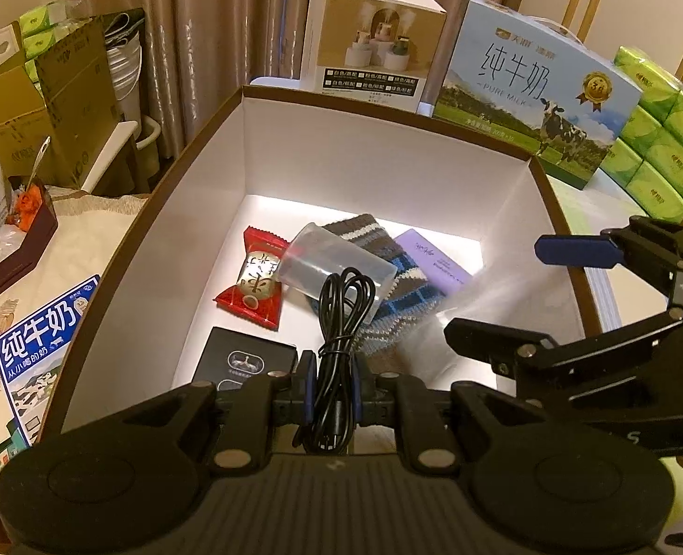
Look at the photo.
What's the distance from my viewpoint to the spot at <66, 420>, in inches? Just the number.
3.8

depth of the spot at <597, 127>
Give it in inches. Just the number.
13.9

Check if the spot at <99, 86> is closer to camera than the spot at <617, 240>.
no

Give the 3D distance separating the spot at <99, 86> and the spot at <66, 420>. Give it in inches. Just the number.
42.5

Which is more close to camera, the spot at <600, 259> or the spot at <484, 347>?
spot at <484, 347>

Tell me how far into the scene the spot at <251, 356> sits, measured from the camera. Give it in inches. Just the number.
6.0

